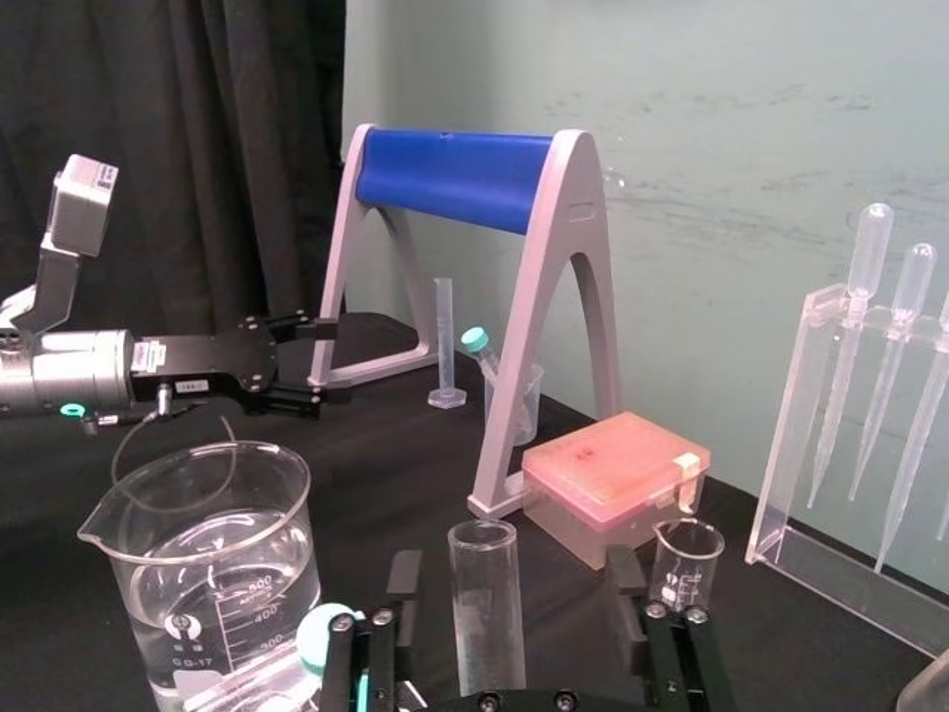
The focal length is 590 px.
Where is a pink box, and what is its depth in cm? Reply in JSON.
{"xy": [601, 482], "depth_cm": 39.4}
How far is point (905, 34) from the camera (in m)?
0.531
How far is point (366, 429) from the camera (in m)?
0.573
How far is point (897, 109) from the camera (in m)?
0.547
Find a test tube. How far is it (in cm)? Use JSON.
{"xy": [447, 396], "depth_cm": 62.6}
